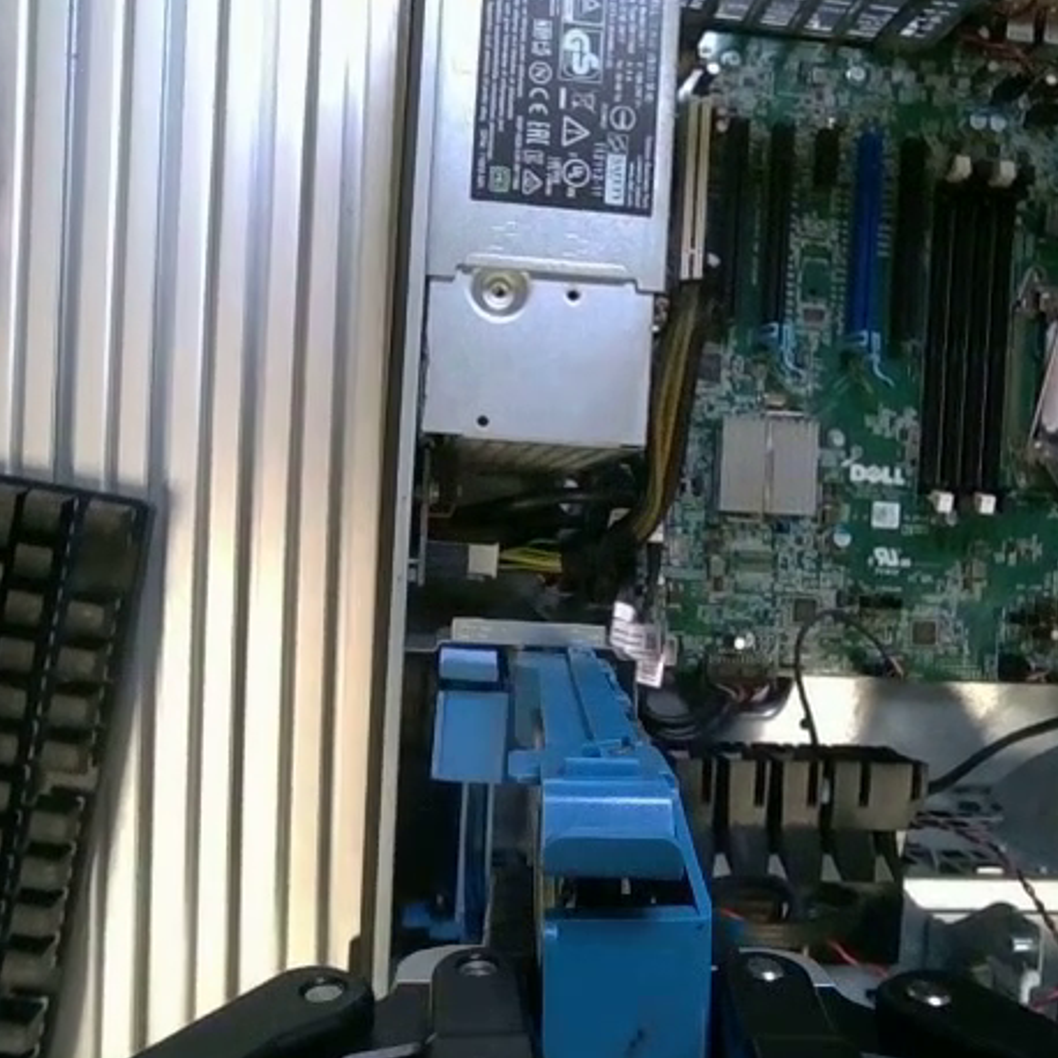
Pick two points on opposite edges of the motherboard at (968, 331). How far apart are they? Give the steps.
Physical span ≈ 28.7 cm
Edge pixels: (960, 678), (975, 45)
Span in the image = √((975 − 960)² + (678 − 45)²) = 633 px
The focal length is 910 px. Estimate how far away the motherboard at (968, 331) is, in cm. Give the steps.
Depth = focal length × physical span ÷ span in the image = 910 × 28.7 ÷ 633 = 41.3 cm
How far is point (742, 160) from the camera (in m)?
0.39
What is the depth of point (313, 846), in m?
0.41
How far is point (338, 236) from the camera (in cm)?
40.3
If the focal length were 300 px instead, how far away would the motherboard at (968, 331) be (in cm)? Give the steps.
Depth = focal length × physical span ÷ span in the image = 300 × 28.7 ÷ 633 = 13.6 cm
